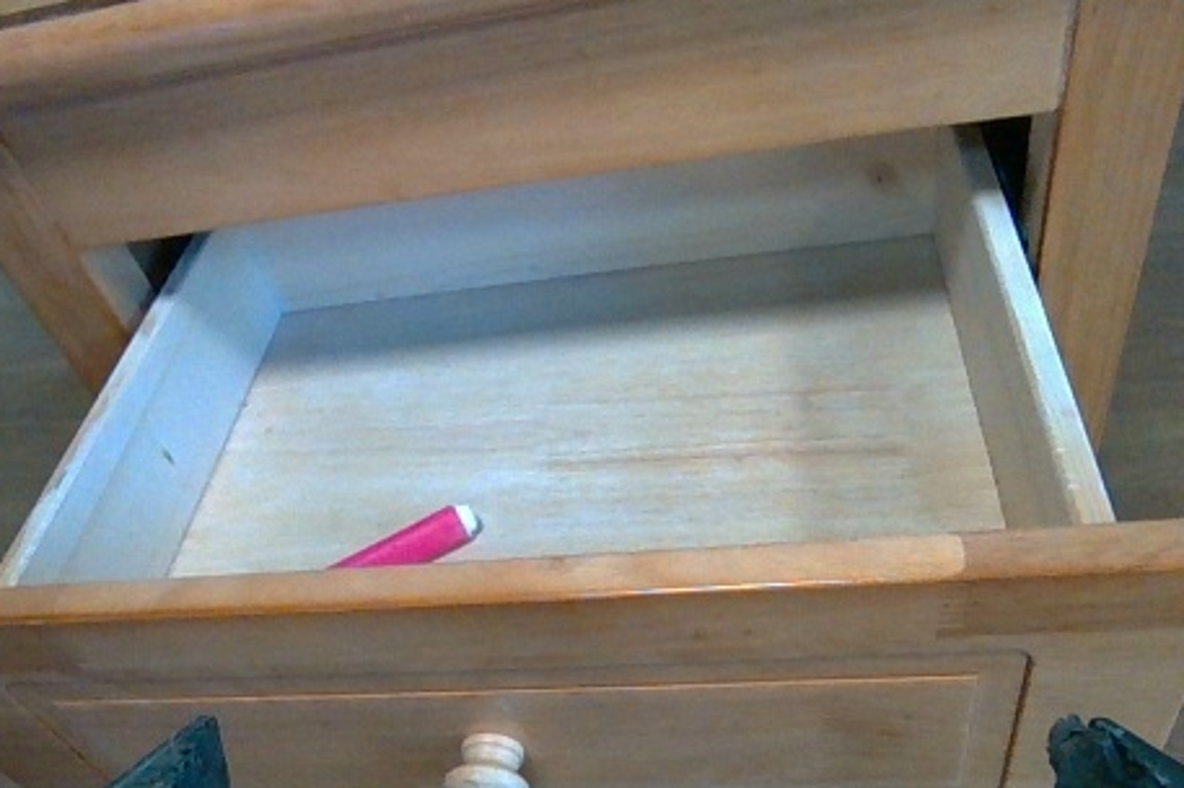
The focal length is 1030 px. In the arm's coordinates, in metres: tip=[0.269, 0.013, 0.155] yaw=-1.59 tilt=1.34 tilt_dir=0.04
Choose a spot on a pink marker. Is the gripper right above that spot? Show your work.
Pink marker: at (408, 540)
Going straight down, the gripper lands: below the image
Error right in the image ~ -0.108 m
Error up in the image ~ 0.229 m
Image right, in the arm's axes = (cos(yaw), sin(yaw)) = (cos(-1.59), sin(-1.59)) = (-0.019, -1.000)
Image up, in the arm's axes = (-sin(yaw), cos(yaw)) = (1.000, -0.019)
Move = error right * image right + error up * image up = -0.108 * (-0.019, -1.000) + 0.229 * (1.000, -0.019) = (0.231, 0.104) m
Target = tip + move = (0.269, 0.013) + (0.231, 0.104) = (0.500, 0.117) m
Length of the move = sqrt(0.231**2 + 0.104**2) = 0.253 m
Lined up (within 0.02 m)? 0.253 >= 0.02, so no
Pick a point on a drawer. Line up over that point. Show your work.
Drawer: at (571, 659)
Going straight down, the gripper lands: below the image
Error right in the image ~ -0.031 m
Error up in the image ~ 0.110 m
Image right, in the arm's axes = (cos(yaw), sin(yaw)) = (cos(-1.59), sin(-1.59)) = (-0.019, -1.000)
Image up, in the arm's axes = (-sin(yaw), cos(yaw)) = (1.000, -0.019)
Move = error right * image right + error up * image up = -0.031 * (-0.019, -1.000) + 0.110 * (1.000, -0.019) = (0.111, 0.029) m
Target = tip + move = (0.269, 0.013) + (0.111, 0.029) = (0.380, 0.042) m
Length of the move = sqrt(0.111**2 + 0.029**2) = 0.115 m
Lined up before moving (within 0.02 m)? 0.115 >= 0.02, so no
